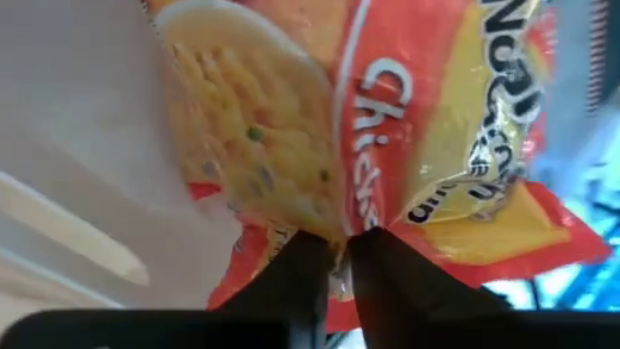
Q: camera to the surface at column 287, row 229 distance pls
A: 10.0 cm
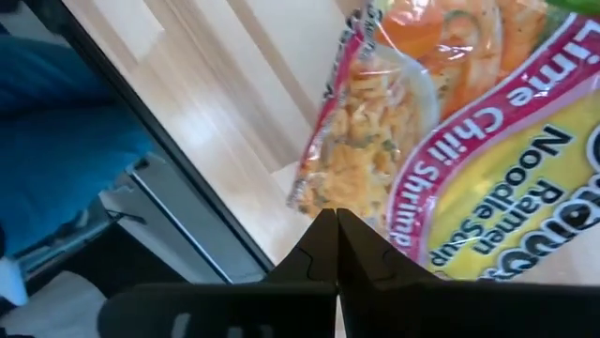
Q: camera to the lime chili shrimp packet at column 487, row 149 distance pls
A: 10.0 cm
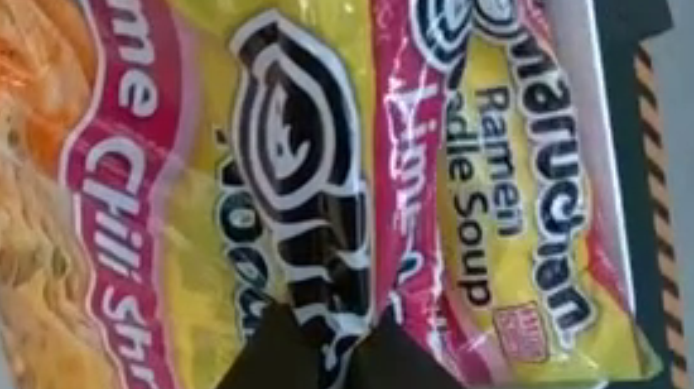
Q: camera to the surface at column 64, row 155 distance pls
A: 11.8 cm
